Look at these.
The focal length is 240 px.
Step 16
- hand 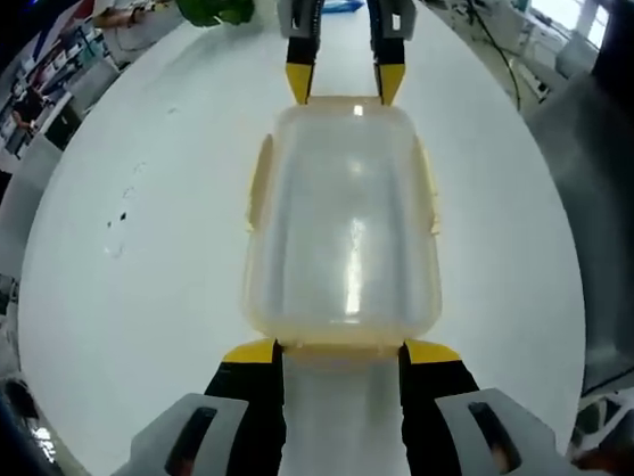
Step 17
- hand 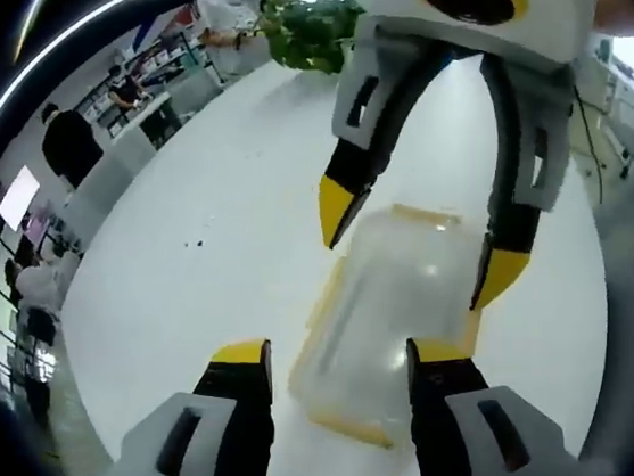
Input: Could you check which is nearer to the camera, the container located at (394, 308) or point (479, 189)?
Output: the container located at (394, 308)
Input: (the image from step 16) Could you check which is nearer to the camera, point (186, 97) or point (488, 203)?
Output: point (488, 203)
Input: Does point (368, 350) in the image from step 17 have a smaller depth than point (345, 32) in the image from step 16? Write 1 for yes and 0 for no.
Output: 1
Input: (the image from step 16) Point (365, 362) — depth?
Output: roughly 16.1 cm
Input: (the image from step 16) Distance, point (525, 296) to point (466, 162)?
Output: roughly 16.3 cm
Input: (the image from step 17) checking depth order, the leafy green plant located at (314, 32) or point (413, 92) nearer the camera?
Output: point (413, 92)
